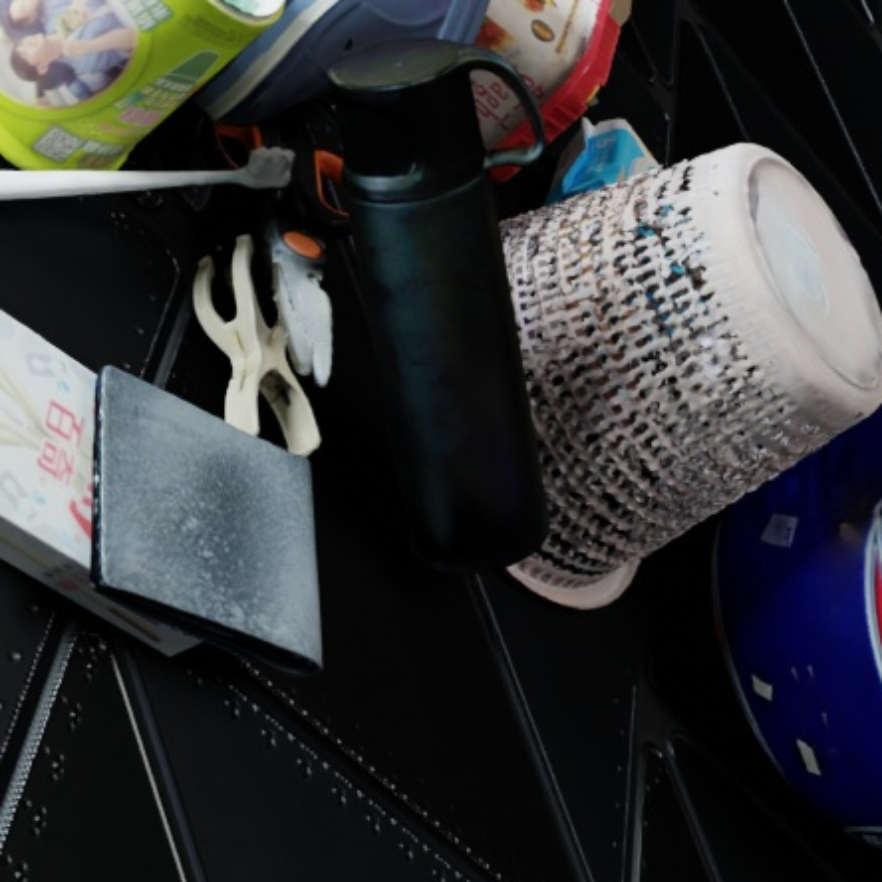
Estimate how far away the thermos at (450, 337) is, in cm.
81.6
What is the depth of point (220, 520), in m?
0.708
